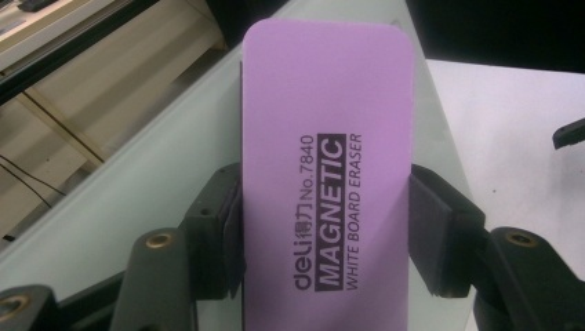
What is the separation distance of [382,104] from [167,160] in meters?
0.070

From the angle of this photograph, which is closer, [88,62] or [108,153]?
[88,62]

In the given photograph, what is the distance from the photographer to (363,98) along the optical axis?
0.278 ft

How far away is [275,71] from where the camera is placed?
0.269 feet

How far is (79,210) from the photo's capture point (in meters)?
0.082

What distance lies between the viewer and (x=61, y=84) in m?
1.091

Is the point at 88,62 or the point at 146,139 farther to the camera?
the point at 88,62

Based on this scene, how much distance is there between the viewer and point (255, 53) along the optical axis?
0.081 m

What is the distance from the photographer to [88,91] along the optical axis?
1156 millimetres

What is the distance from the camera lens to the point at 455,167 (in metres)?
0.231

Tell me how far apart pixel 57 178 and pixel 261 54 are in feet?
4.627

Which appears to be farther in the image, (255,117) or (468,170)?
(468,170)

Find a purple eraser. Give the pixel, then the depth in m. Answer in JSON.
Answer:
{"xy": [329, 171], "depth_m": 0.085}

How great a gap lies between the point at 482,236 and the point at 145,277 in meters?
0.073

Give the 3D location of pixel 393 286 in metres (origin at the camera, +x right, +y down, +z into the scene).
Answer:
(0.030, 0.035, 0.088)

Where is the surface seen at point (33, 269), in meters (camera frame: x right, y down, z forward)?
(-0.066, 0.027, 0.076)

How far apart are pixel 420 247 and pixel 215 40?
1581 mm

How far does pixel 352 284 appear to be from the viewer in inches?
3.40
